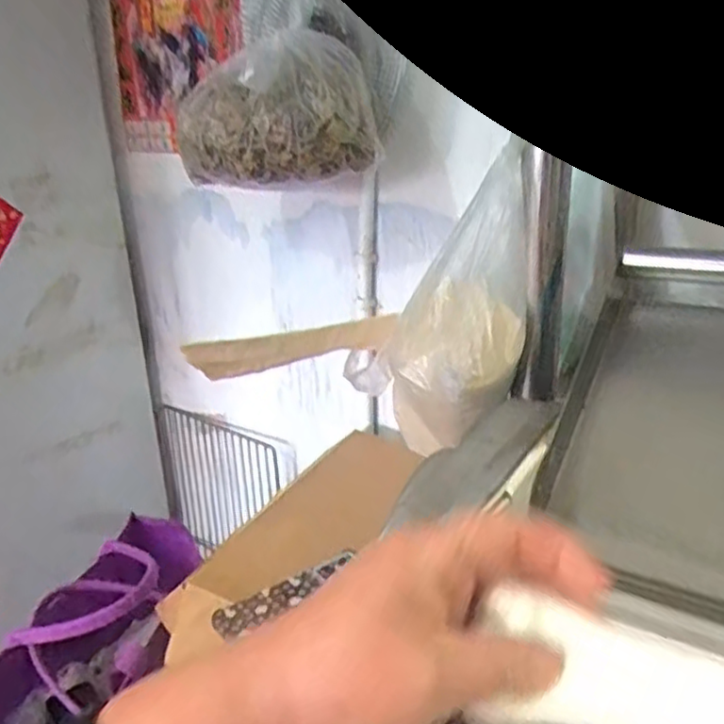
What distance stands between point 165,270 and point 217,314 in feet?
0.434

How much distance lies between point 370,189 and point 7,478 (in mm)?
733

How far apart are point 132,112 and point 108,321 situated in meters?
0.341

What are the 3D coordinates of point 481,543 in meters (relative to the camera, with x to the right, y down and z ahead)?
(0.043, 0.066, 0.256)

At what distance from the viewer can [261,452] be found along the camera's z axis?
125.7 cm

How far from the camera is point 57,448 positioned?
3.863 ft

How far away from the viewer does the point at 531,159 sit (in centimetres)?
52.4

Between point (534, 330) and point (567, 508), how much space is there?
171 mm

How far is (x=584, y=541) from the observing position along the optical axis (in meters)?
0.426

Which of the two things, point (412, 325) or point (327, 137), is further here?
point (327, 137)

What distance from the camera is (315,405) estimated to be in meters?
1.140

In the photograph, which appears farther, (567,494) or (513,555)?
(567,494)

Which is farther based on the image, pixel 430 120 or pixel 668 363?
pixel 430 120

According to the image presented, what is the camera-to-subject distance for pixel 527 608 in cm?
25.6

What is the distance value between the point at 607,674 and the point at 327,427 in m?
0.907

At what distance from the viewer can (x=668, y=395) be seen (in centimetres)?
47.8

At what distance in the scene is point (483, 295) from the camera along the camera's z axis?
501 millimetres

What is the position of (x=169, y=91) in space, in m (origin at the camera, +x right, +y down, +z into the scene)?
(-0.299, -0.418, 1.094)

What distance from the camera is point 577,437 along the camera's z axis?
0.478 m

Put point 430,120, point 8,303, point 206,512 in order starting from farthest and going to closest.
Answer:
point 206,512 → point 8,303 → point 430,120

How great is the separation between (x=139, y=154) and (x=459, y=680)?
1.120 metres

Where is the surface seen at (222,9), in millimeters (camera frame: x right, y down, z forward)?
(-193, -489, 981)

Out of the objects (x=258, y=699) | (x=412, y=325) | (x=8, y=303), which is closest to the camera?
(x=258, y=699)
